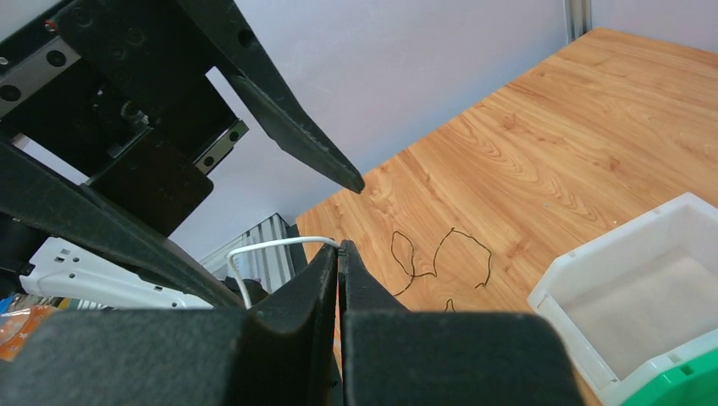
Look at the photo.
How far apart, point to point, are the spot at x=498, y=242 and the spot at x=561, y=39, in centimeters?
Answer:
51.0
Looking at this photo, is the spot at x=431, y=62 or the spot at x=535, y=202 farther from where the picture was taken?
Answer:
spot at x=431, y=62
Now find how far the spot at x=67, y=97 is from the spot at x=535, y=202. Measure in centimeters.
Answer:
52.4
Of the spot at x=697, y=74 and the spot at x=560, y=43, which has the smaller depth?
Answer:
spot at x=697, y=74
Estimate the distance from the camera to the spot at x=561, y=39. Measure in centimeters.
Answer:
73.9
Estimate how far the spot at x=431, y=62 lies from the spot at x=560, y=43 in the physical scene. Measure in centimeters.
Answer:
29.5
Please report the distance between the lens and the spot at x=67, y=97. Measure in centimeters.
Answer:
14.4
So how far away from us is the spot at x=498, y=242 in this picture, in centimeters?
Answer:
49.8
